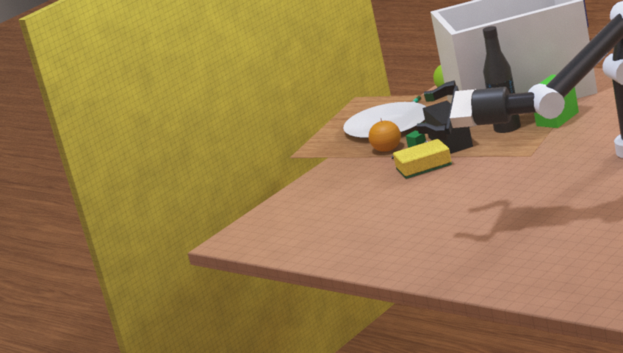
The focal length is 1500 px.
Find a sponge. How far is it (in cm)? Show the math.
Location: (422, 159)
Edges: (396, 166), (449, 150)
Size in pixels = √((449 − 396)² + (166 − 150)²) = 55 px
Real size ≈ 11.6 cm
Distance from the camera = focal length × real size ÷ size in pixels = 1500 × 11.6 ÷ 55 = 316.4 cm
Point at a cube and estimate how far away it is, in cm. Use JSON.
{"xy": [415, 139], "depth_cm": 326.5}
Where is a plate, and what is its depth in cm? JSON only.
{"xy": [389, 112], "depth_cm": 350.5}
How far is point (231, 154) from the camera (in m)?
3.530
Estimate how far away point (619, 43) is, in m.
2.917
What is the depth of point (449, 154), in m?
3.151
